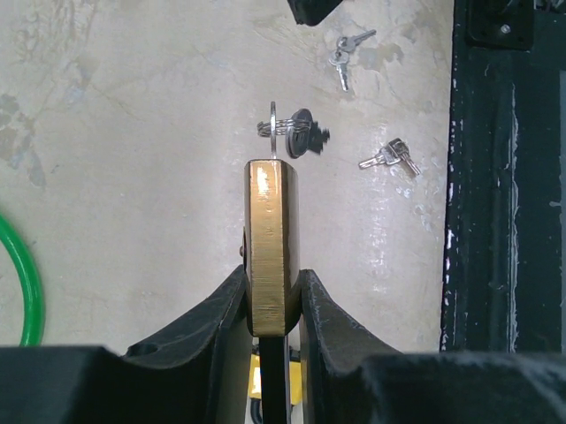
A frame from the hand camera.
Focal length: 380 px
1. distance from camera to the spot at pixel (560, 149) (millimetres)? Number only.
365
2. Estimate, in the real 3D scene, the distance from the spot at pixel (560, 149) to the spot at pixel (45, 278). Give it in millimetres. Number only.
491
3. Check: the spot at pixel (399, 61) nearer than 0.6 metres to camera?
yes
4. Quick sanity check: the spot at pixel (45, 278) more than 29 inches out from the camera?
no
